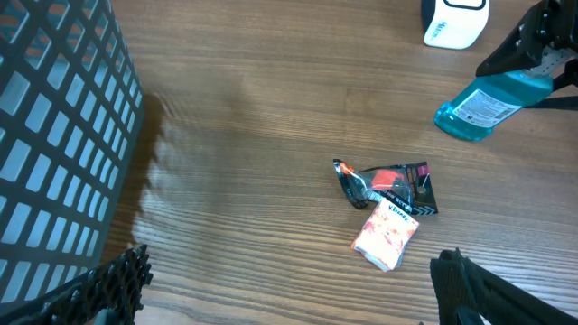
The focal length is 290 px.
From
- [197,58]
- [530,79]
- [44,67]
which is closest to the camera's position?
[44,67]

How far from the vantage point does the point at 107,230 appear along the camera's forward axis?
337 millimetres

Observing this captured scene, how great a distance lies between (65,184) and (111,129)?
0.285 ft

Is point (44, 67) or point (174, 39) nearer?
point (44, 67)

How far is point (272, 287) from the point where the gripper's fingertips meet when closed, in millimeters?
276

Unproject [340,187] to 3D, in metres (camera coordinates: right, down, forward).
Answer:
(0.069, 0.033, 0.402)

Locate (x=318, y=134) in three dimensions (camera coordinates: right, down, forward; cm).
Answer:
(4.2, -4.2, 43.0)

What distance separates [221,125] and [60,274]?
0.251m

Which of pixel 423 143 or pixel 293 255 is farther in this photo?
pixel 423 143

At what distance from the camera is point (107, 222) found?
33.7 cm

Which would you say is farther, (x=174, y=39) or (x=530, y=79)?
(x=174, y=39)

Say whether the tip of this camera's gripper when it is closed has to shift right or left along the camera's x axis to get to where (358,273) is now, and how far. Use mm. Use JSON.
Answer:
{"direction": "right", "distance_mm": 86}

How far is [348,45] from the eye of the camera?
504mm

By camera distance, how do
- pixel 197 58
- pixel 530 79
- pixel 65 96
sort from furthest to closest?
1. pixel 197 58
2. pixel 530 79
3. pixel 65 96

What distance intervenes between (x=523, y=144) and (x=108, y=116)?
1.876 feet

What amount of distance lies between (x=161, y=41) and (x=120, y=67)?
19.0 centimetres

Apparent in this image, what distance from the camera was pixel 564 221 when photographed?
1.338 feet

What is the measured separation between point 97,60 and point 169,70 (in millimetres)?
195

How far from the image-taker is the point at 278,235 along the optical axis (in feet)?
1.215

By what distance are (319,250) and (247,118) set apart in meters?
0.211

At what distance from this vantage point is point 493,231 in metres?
0.394

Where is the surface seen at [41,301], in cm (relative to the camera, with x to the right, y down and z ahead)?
(-5.4, 3.0, 6.4)

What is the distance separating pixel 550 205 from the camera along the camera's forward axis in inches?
16.38

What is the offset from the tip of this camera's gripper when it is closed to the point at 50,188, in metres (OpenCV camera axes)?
(-0.182, -0.015, 0.127)

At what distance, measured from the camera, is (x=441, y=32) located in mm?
491

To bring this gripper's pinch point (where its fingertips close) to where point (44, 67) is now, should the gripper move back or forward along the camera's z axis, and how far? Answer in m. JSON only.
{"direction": "forward", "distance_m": 0.106}

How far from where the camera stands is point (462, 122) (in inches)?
16.42
